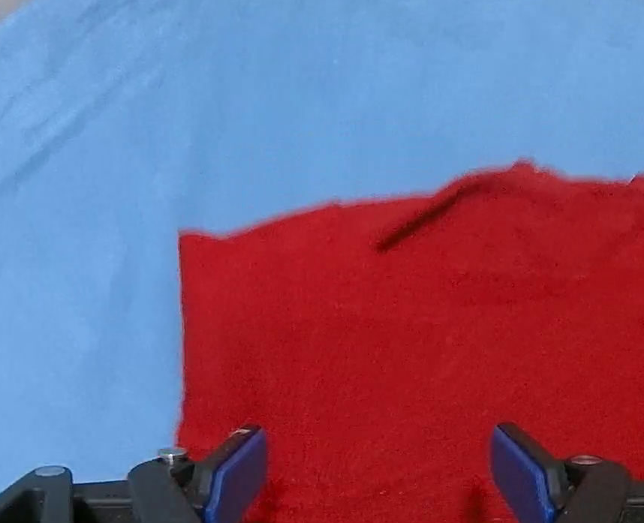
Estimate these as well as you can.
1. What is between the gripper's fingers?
Red cloth, but it doesn't look gripped.
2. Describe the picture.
A robot gripper with two open, blue-padded fingers is over a red cloth that lies on a light blue fabric surface.
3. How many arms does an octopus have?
An octopus has eight arms.
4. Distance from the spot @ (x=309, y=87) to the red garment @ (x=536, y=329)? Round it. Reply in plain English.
Just about 27 cm.
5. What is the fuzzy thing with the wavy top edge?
It is a piece of red cloth.
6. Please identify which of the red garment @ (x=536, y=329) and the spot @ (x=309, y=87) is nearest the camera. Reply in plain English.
The red garment.
